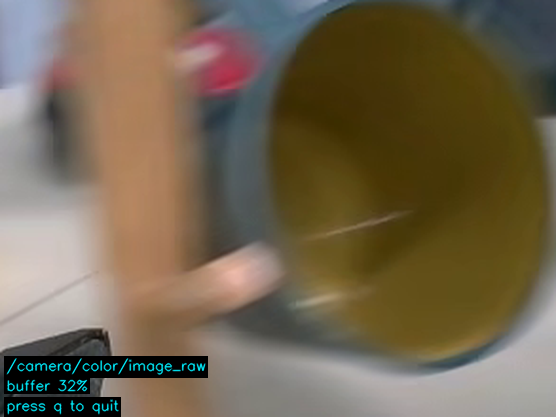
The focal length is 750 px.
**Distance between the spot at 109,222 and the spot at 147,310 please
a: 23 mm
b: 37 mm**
a

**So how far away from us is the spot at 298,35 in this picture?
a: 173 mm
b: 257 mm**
a

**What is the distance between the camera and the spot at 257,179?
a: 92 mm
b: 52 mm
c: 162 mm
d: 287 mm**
c

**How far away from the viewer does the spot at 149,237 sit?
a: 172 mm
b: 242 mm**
a

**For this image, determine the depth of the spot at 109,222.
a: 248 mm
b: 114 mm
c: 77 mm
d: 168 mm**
d

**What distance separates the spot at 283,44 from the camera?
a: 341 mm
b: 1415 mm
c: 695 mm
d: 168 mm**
d

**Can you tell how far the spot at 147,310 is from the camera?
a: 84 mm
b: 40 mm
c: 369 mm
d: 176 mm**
d

